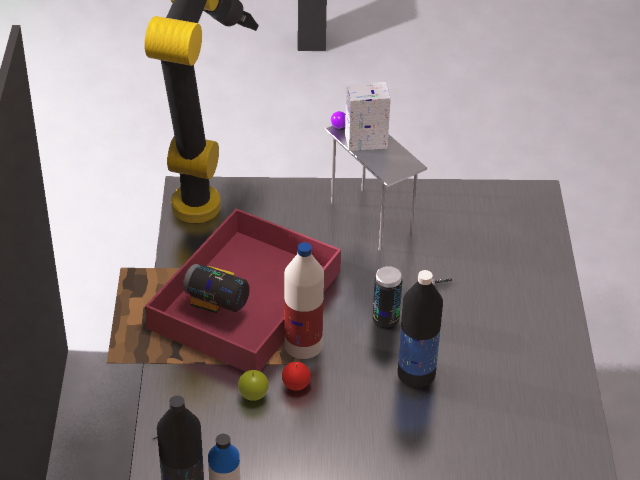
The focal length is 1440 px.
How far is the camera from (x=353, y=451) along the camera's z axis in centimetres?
314.0

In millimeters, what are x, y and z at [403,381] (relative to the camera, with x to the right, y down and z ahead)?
(190, 322, 3287)

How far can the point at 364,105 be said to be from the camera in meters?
3.446

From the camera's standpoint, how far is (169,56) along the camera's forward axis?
3257mm

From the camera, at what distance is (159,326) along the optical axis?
11.056 ft

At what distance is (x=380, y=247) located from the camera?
3.610 meters

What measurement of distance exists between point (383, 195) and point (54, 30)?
2434 mm

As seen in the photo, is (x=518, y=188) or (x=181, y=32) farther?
(x=518, y=188)

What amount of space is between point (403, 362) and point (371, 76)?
2.256 m

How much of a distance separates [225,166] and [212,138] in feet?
0.530

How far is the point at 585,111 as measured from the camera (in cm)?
519.0

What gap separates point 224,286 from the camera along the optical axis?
333.3 cm

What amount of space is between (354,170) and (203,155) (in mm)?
1425

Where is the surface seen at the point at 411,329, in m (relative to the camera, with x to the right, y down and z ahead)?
(0.200, 0.196, 3.164)

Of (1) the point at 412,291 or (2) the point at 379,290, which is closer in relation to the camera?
(1) the point at 412,291

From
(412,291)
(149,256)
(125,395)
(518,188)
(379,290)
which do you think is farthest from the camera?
(149,256)

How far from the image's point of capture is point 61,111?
16.868 ft
